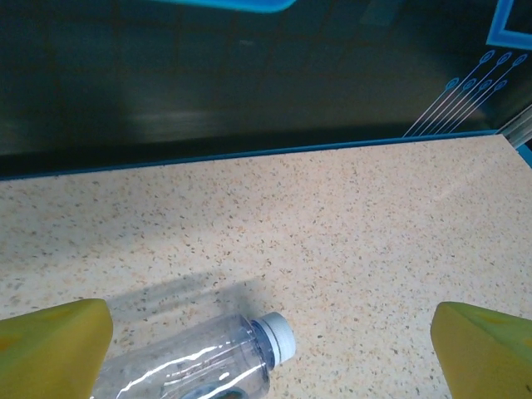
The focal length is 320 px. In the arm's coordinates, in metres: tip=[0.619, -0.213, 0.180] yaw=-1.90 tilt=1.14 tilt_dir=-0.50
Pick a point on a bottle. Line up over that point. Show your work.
Bottle: pixel (224, 357)
Where the gripper would land: (190, 383)
Error right in the image ≈ 0.013 m
Error up in the image ≈ 0.010 m
Image right, in the arm's axes = (cos(yaw), sin(yaw)) = (cos(-1.90), sin(-1.90)) = (-0.323, -0.946)
Image up, in the arm's axes = (-sin(yaw), cos(yaw)) = (0.946, -0.323)
Move = error right × image right + error up × image up = 0.013 × (-0.323, -0.946) + 0.010 × (0.946, -0.323) = (0.005, -0.016) m
Goal = tip + move = (0.619, -0.213) + (0.005, -0.016) = (0.624, -0.229) m
Length of the move = √(0.005² + (-0.016)²) = 0.017 m
Already lined up (within 0.02 m)? 0.017 < 0.02, so yes
